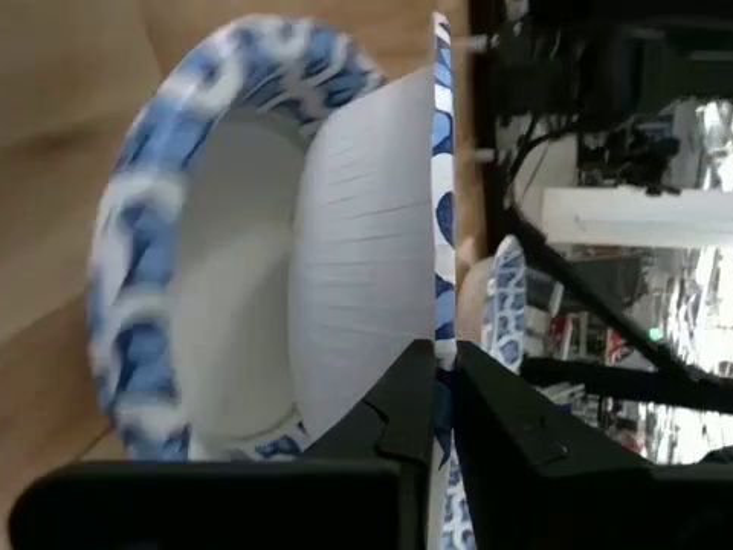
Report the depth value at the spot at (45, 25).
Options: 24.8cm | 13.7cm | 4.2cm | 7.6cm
13.7cm
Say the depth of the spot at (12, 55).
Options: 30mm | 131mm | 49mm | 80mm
131mm
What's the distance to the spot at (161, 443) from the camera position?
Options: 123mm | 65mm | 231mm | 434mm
123mm
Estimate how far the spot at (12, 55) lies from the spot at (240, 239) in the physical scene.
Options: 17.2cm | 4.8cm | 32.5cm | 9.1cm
9.1cm
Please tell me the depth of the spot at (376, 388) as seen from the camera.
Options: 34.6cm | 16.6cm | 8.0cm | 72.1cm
8.0cm
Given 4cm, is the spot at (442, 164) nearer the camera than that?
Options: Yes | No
No
